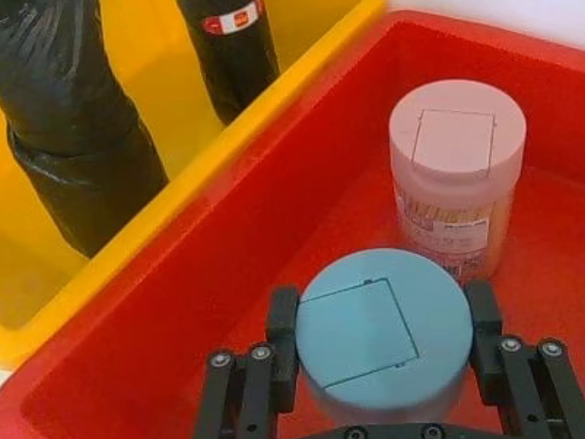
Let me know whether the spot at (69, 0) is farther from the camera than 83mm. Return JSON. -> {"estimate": true}
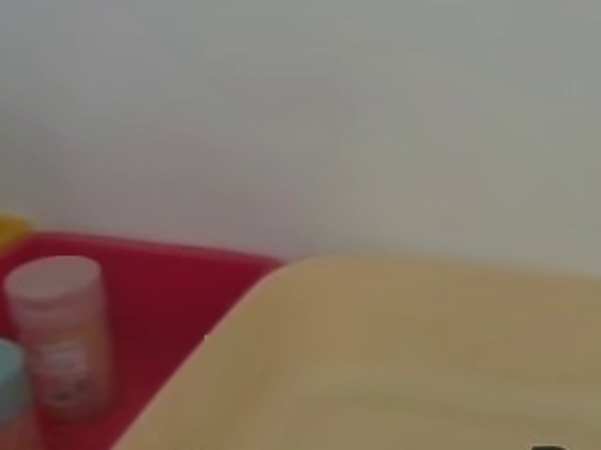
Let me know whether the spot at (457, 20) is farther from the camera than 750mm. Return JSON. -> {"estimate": false}
